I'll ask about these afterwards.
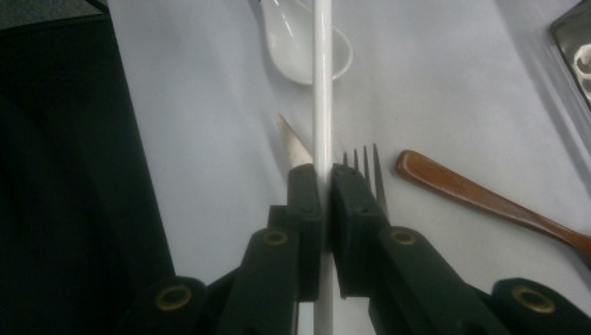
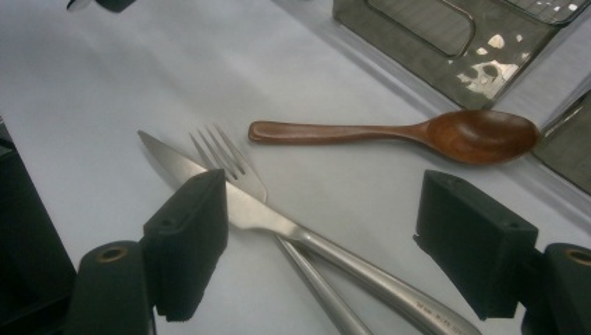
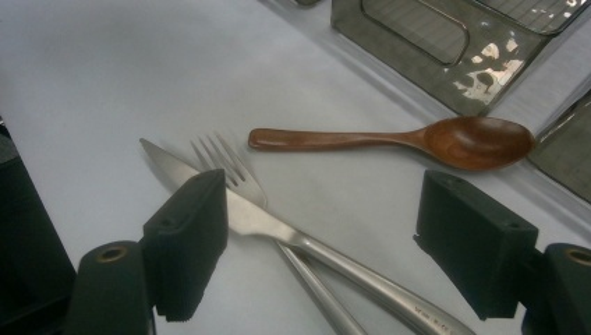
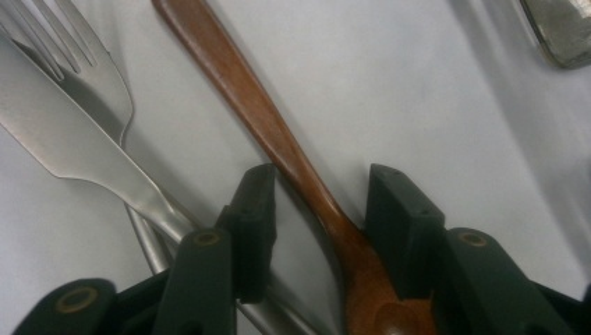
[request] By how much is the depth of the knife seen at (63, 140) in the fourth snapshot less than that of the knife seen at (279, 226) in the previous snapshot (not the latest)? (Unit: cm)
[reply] 8.1cm
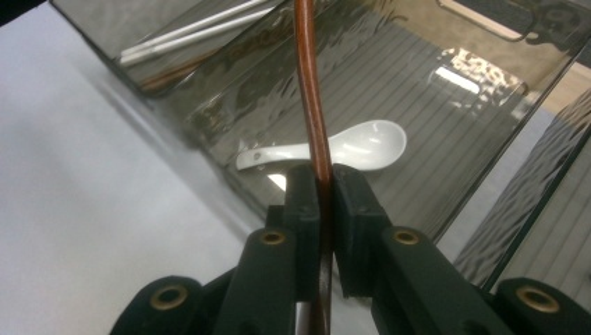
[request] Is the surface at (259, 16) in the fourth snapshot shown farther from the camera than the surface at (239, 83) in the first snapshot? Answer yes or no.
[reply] No
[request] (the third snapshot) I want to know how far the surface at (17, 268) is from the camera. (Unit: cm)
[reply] 22.8cm
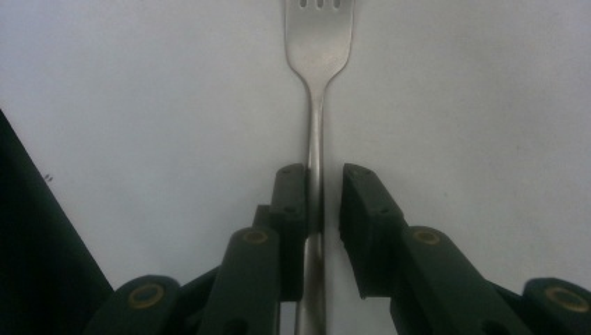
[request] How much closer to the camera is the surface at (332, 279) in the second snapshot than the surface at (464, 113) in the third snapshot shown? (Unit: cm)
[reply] 4.6cm
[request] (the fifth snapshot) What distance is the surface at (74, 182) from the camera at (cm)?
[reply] 25.7cm
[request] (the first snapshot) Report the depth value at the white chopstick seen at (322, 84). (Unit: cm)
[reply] 9.3cm
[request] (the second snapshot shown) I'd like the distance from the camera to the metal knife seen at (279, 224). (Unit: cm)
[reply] 17.4cm
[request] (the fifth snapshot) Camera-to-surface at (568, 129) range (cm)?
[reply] 20.9cm
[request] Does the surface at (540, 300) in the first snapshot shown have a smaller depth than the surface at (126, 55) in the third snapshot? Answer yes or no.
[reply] Yes
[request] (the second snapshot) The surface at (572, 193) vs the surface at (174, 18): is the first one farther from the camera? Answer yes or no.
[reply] No
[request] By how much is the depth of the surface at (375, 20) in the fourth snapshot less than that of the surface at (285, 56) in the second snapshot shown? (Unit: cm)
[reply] 13.5cm
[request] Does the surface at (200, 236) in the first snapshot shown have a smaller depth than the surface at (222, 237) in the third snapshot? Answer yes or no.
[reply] No
